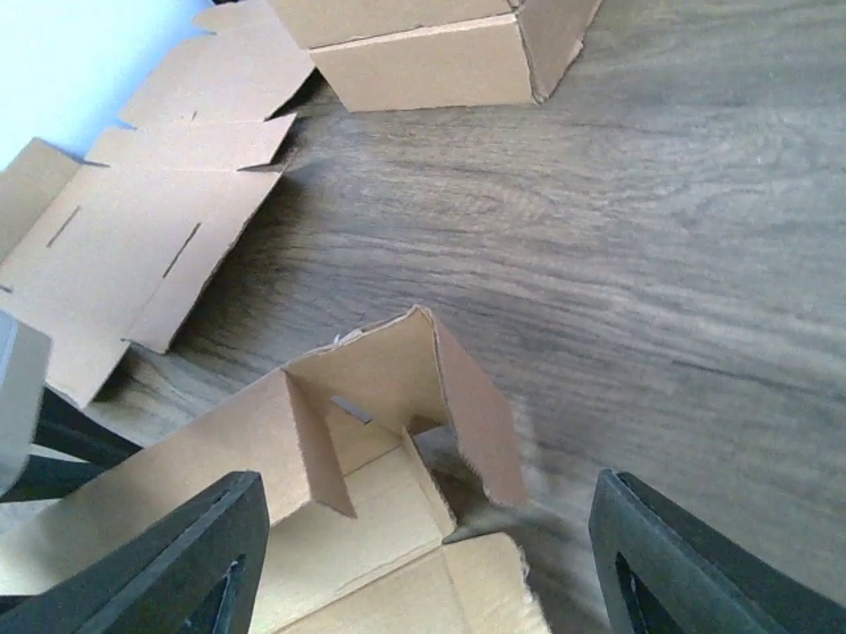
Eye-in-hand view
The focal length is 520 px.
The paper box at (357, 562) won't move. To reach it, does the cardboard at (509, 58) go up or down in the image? Down
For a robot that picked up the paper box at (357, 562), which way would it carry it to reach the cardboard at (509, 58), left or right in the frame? Right
